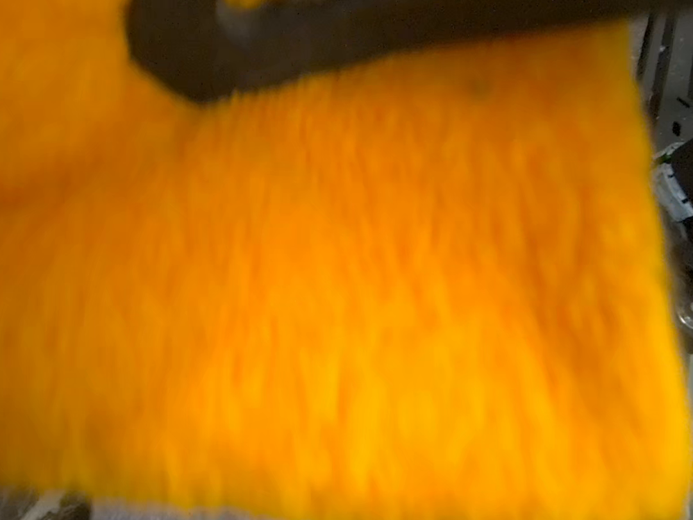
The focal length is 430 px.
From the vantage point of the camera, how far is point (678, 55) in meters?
0.408

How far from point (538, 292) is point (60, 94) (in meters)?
0.058

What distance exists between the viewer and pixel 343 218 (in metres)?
0.049

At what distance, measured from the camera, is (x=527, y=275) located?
0.050 meters

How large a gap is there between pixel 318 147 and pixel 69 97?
3.1cm

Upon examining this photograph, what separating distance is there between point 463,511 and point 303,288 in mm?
25

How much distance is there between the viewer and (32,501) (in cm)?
11.9

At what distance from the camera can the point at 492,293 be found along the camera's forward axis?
0.049 meters

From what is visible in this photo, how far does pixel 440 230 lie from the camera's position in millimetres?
50

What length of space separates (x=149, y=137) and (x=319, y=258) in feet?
0.087

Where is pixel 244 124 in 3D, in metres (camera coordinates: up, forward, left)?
(0.016, 0.054, 0.013)

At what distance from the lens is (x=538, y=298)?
0.049 metres

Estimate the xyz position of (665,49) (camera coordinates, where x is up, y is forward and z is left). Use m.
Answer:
(0.164, 0.414, -0.257)

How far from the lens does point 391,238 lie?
0.049 metres

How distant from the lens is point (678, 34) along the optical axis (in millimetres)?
427

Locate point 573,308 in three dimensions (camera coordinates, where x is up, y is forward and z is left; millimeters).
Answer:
(-5, 50, -23)

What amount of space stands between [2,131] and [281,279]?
3.6 centimetres

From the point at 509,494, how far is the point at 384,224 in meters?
0.027
